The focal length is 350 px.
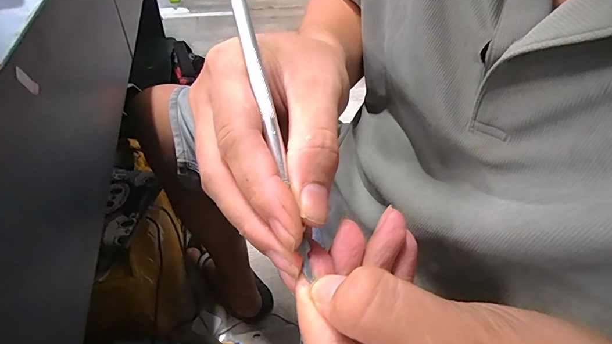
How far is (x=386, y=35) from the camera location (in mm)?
292

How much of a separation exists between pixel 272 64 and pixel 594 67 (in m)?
0.143

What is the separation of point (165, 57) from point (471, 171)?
932mm

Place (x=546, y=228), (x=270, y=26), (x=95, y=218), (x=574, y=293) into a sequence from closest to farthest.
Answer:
(x=546, y=228) → (x=574, y=293) → (x=95, y=218) → (x=270, y=26)

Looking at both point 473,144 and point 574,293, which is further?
point 473,144

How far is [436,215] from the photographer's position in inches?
8.61

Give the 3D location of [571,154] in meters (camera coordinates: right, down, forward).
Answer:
(0.129, -0.008, 0.176)

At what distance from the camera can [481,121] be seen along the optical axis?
214mm

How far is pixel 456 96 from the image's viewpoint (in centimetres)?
22.7

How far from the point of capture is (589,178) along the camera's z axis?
0.170 meters

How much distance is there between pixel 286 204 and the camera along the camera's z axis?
0.459ft

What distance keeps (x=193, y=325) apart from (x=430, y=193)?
71.8cm

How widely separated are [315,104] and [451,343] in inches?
4.25

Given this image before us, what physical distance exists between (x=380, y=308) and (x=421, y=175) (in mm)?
175

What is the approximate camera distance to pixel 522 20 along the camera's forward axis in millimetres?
177

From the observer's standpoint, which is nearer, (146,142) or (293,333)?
(146,142)

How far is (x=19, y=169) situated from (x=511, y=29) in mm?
436

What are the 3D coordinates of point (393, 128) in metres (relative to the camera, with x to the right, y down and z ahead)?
(0.073, -0.037, 0.300)

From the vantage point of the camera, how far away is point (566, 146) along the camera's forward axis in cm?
17.8

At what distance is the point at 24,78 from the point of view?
0.196 m

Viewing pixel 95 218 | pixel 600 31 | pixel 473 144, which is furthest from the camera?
pixel 95 218

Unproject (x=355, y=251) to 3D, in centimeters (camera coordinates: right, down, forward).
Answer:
(2.2, 3.6, 15.9)

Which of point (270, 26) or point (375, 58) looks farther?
point (270, 26)
